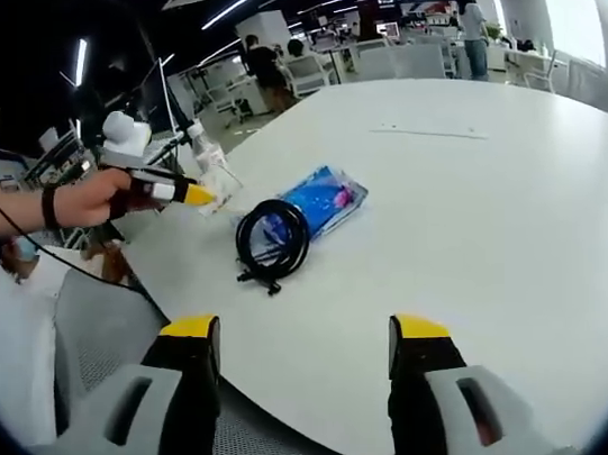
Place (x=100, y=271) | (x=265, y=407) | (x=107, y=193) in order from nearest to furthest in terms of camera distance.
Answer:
(x=265, y=407), (x=107, y=193), (x=100, y=271)

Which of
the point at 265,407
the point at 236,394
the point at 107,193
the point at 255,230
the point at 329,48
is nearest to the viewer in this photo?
the point at 265,407

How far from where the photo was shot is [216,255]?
1.249ft

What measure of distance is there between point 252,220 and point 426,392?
1.014 feet

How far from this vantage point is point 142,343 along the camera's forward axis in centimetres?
25.7

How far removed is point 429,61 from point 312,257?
1.145 metres

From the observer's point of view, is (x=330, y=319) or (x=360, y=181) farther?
(x=360, y=181)

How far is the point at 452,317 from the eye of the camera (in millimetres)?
196

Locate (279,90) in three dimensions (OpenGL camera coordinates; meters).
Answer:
(-0.390, 2.207, -3.367)

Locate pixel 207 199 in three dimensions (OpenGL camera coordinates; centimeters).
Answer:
(-14.3, 4.0, -32.9)

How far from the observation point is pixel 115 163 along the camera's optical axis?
23.3 cm

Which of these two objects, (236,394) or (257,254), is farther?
(257,254)

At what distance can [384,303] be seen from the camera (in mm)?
237

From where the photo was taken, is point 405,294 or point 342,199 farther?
point 342,199

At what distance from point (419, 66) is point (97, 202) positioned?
4.261ft

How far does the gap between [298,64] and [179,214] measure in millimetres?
2735

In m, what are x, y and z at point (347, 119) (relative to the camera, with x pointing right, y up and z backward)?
(0.133, 0.319, -0.648)

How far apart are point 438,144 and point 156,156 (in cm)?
70.3

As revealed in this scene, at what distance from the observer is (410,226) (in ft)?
0.981

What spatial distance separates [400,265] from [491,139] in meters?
0.389

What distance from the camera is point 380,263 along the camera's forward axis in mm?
276

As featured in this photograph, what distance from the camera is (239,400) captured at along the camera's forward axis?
0.660ft

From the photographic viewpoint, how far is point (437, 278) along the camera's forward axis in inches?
9.20
